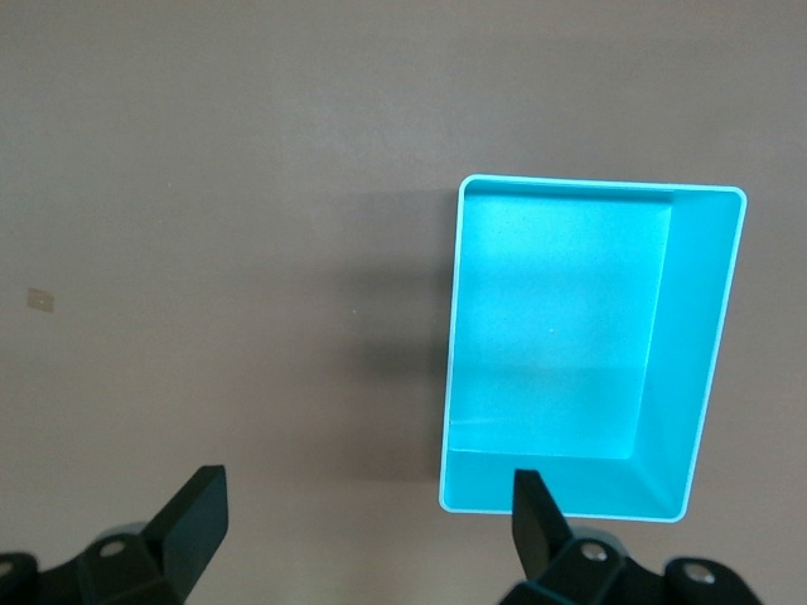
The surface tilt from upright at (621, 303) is 89°.
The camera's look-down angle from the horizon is 77°.
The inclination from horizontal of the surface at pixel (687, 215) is 87°.
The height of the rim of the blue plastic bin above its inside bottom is 3.9 inches.
